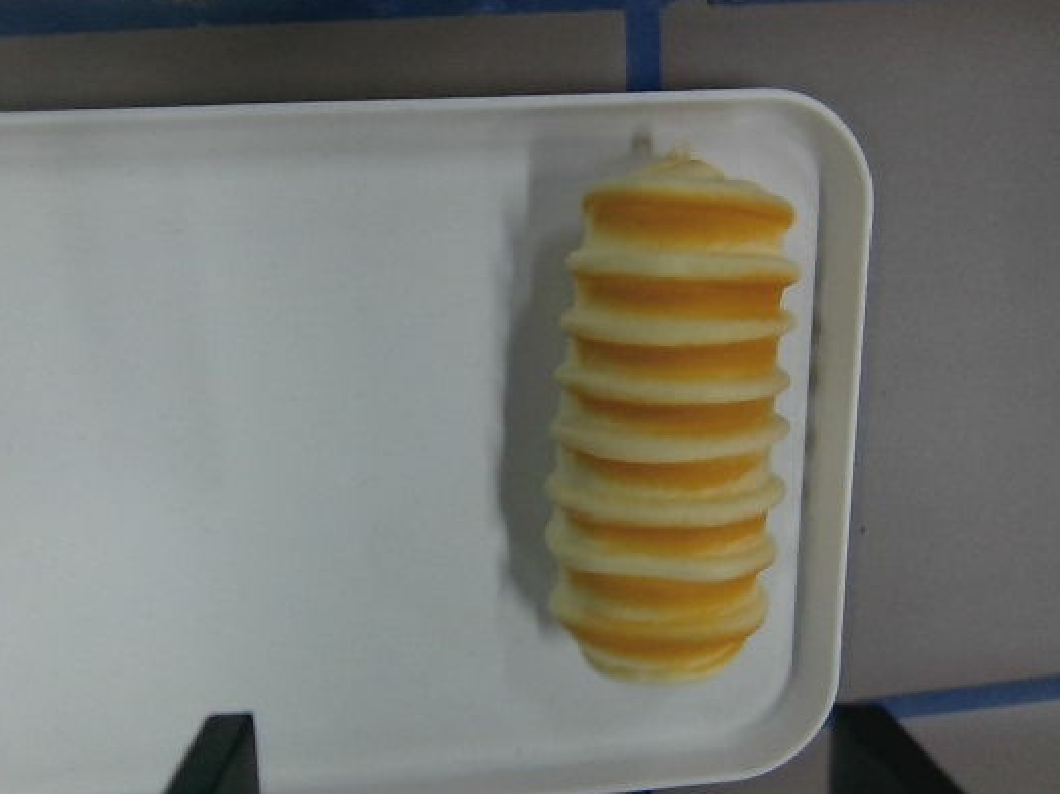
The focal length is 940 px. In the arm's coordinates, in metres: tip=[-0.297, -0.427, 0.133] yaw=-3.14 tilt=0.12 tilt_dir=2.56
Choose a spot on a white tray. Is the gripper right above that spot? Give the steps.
White tray: at (187, 385)
Where the gripper would land: (462, 499)
Gap right in the image ≈ -0.081 m
Gap up in the image ≈ 0.039 m
Image right, in the arm's axes = (cos(yaw), sin(yaw)) = (cos(-3.14), sin(-3.14)) = (-1.000, -0.002)
Image up, in the arm's axes = (-sin(yaw), cos(yaw)) = (0.002, -1.000)
Move = gap right · image right + gap up · image up = -0.081 · (-1.000, -0.002) + 0.039 · (0.002, -1.000) = (0.081, -0.039) m
Target = tip + move = (-0.297, -0.427) + (0.081, -0.039) = (-0.216, -0.466) m
Distance to move = √(0.081² + (-0.039)²) = 0.090 m
Lined up (within 0.02 m)? 0.090 ≥ 0.02, so no
